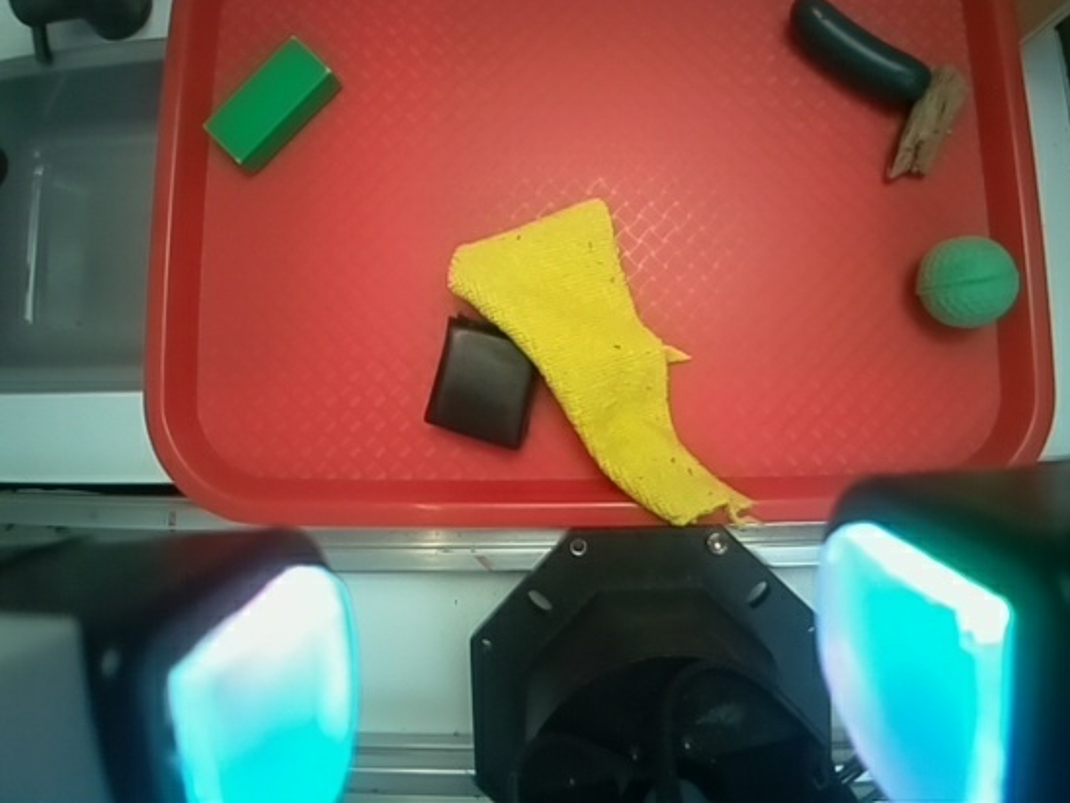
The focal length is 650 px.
Operator: Would sliding the green block at (272, 102) rightward in the image start closing the horizontal gap to the pale green ball?
(1) no
(2) yes
Robot: (2) yes
Operator: If I exchange the positions of the pale green ball and the green block at (272, 102), which way does the pale green ball travel in this photo, right or left?
(1) left
(2) right
Robot: (1) left
Operator: After spinning the image a full circle, would the dark green cucumber toy lie right or left of centre?
(1) right
(2) left
Robot: (1) right
Operator: For the dark green cucumber toy to be deleted by the crop, which half of the frame should be trimmed off, right or left?
(1) right
(2) left
Robot: (1) right
